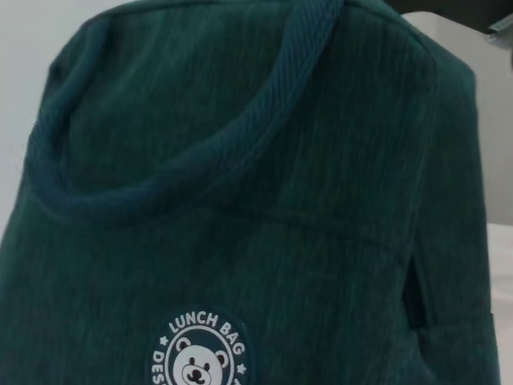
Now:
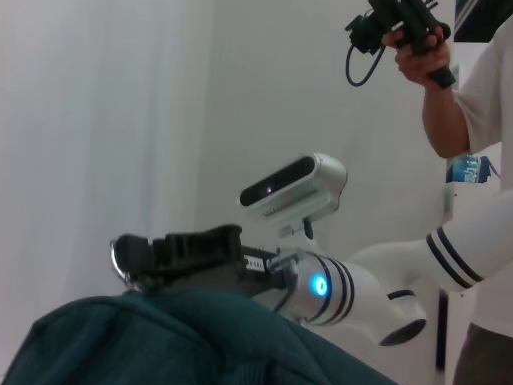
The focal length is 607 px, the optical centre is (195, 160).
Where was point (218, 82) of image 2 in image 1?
out of view
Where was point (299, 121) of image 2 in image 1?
out of view
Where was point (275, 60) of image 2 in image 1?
out of view
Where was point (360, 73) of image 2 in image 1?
out of view
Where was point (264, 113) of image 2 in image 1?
out of view
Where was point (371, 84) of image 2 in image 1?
out of view
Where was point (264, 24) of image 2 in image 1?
out of view
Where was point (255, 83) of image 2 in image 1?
out of view
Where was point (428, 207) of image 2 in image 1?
out of view
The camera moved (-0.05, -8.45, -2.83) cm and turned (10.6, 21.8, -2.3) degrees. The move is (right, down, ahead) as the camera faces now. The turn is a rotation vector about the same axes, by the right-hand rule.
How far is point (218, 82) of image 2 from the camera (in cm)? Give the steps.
Match in image 1: out of view, so can't triangulate
Estimated depth ≈ 179.1 cm
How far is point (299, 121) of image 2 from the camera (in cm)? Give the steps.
Match in image 1: out of view, so can't triangulate
Estimated depth ≈ 175.5 cm
